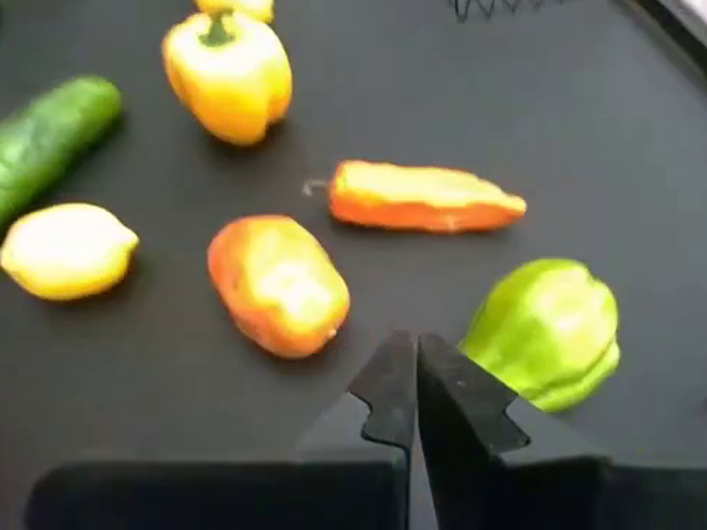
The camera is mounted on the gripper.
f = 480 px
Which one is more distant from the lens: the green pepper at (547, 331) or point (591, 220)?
point (591, 220)
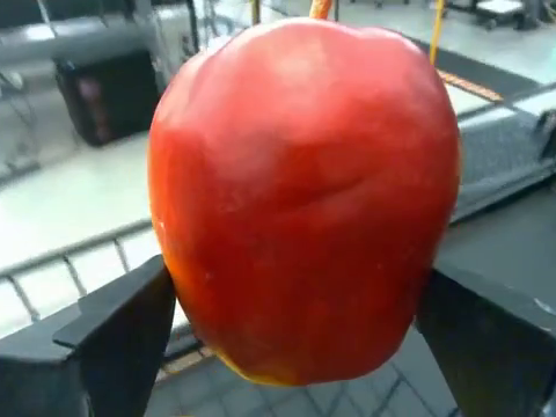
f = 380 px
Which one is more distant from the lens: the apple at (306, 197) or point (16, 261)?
point (16, 261)
